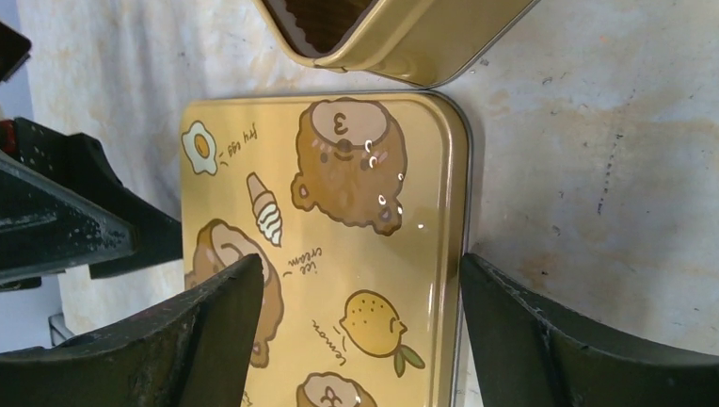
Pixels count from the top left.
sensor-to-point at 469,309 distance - 0.136 m
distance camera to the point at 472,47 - 0.125 m
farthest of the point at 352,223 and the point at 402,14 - the point at 352,223
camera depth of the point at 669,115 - 0.106 m
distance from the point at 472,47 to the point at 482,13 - 0.016 m
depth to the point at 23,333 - 0.561 m
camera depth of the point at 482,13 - 0.109 m
